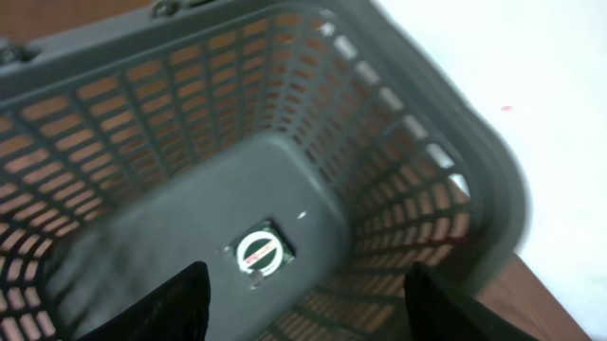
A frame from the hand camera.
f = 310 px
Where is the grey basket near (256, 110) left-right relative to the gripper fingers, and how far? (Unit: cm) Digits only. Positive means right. -6.5
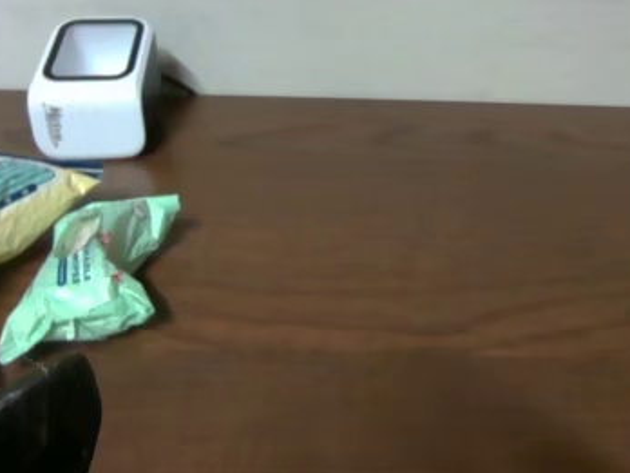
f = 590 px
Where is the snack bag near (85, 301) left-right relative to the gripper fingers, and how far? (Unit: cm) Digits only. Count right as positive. -15.7
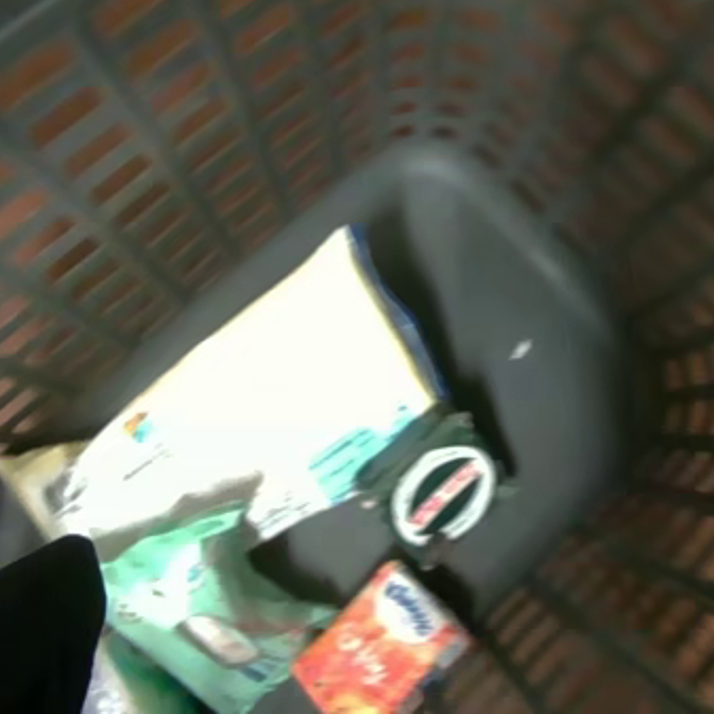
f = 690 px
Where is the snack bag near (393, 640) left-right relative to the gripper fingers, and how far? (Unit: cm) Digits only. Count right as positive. -1.7
